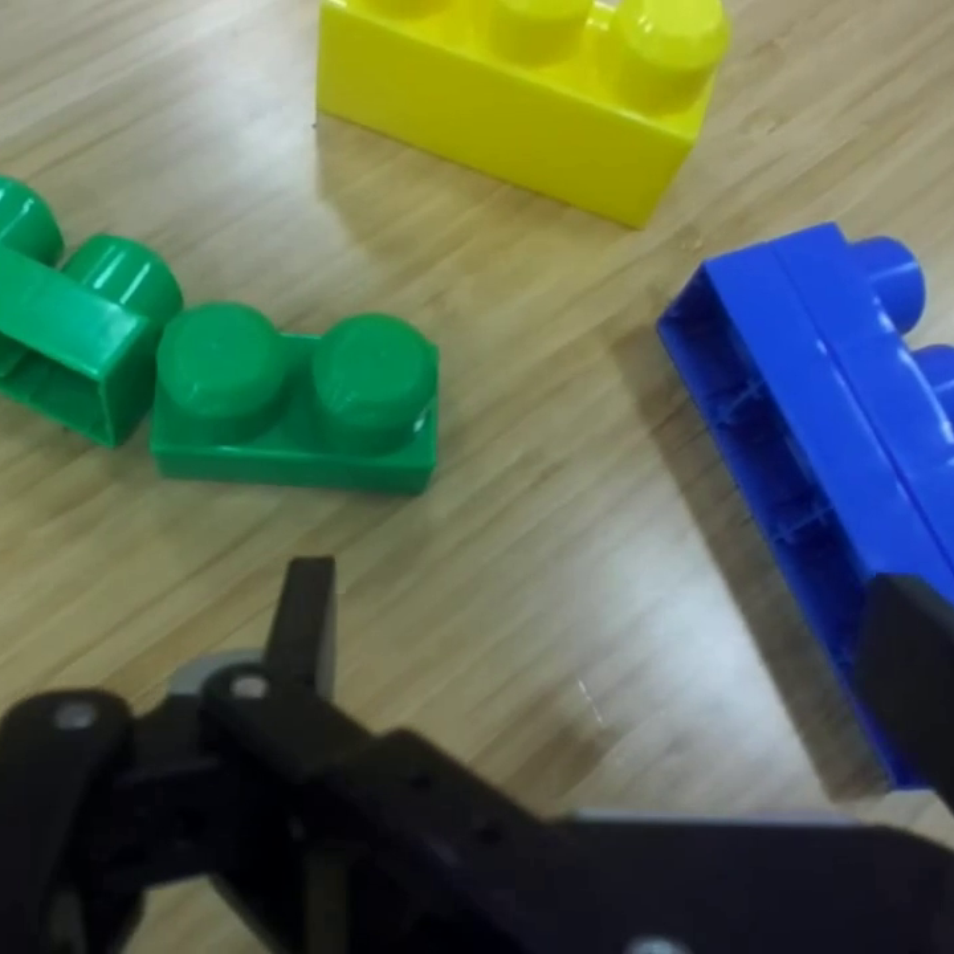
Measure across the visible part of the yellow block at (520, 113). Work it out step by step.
Physical span ~ 9.9 cm
Edge pixels: (319, 113), (705, 113)
Span in the image = 705 - 319 = 386 px
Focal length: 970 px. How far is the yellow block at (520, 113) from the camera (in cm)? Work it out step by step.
Distance from the camera = focal length * physical span / span in the image = 970 * 9.9 / 386 = 24.9 cm
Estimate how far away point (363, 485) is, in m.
0.22
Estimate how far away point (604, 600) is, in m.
0.23
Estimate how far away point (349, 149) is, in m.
0.26
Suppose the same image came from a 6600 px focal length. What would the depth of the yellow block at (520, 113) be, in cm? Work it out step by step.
Distance from the camera = focal length * physical span / span in the image = 6600 * 9.9 / 386 = 169.3 cm
